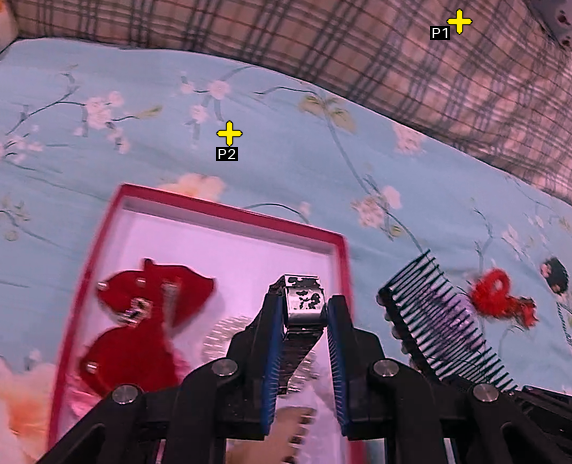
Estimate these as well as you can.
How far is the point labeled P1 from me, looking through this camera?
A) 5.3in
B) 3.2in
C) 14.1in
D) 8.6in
C
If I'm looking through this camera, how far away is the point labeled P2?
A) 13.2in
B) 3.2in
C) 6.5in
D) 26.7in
A
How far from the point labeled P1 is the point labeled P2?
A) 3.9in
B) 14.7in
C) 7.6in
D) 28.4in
B
